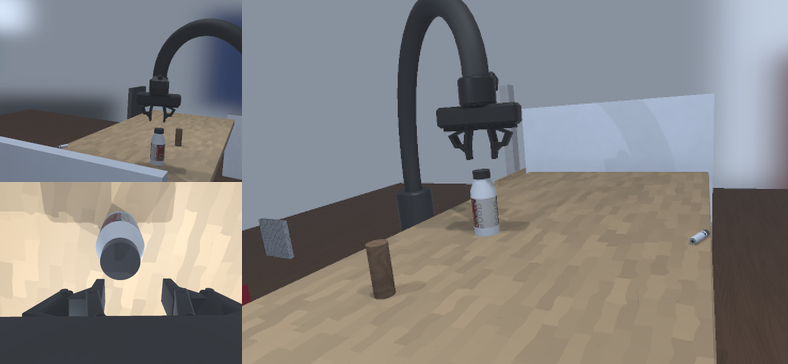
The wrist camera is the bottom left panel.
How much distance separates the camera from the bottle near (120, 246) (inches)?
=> 5.4 inches
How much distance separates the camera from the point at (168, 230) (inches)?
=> 9.6 inches
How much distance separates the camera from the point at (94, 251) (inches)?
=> 10.1 inches
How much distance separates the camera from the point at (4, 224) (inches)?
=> 9.4 inches
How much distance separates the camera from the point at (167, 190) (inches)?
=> 8.8 inches
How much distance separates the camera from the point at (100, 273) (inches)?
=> 10.6 inches
